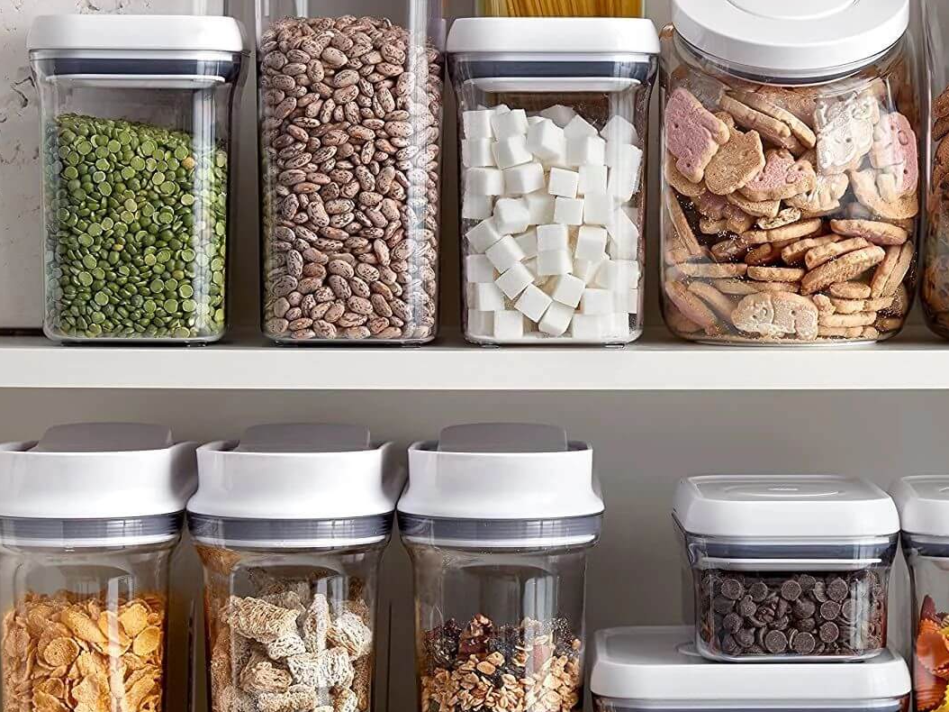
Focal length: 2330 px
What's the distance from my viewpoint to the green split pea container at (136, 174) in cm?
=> 114.4
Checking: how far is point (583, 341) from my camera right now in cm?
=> 115.5
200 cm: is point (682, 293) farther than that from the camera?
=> no
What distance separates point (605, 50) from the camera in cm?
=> 114.4
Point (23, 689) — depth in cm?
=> 114.9
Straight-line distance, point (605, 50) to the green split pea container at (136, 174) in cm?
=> 23.8
